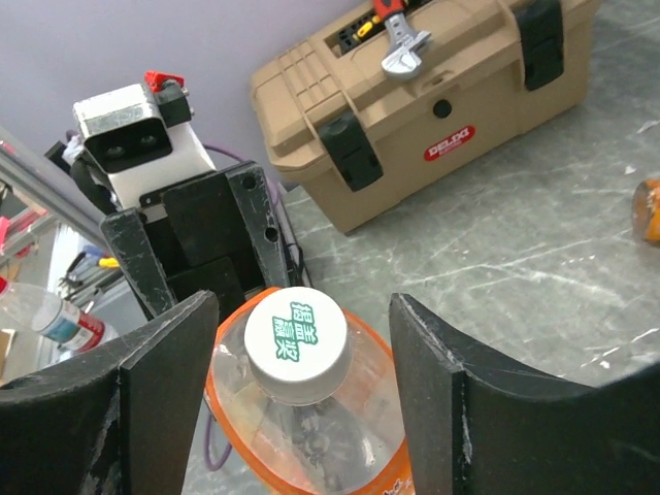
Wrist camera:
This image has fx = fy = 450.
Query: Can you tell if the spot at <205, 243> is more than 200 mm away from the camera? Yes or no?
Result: Yes
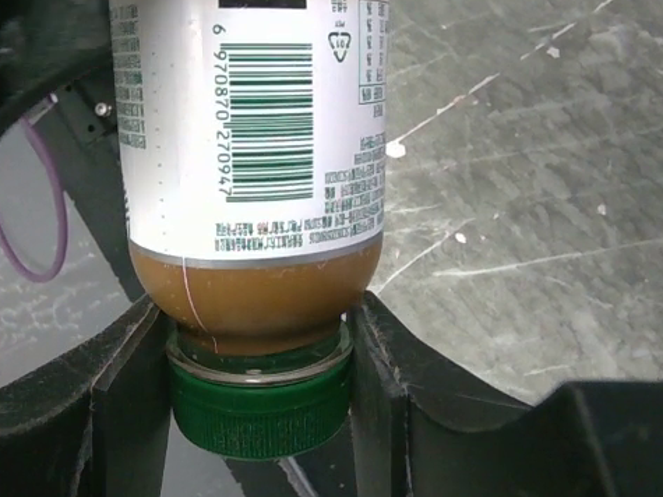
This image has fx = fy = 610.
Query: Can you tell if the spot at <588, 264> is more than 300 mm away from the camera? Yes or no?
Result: Yes
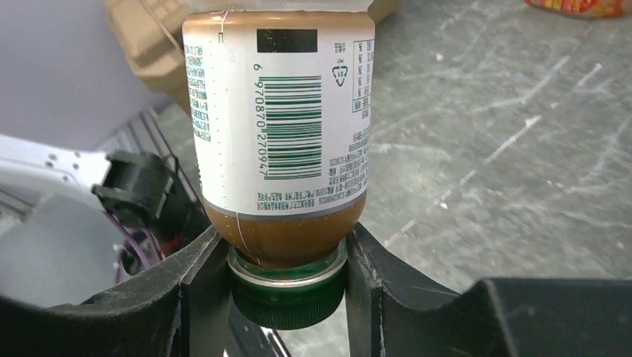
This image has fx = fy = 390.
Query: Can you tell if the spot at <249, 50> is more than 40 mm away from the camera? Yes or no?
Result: Yes
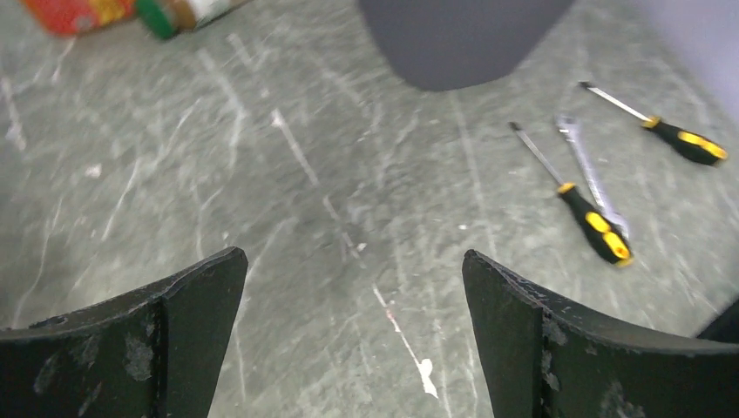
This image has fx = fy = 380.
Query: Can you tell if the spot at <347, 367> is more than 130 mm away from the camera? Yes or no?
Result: Yes
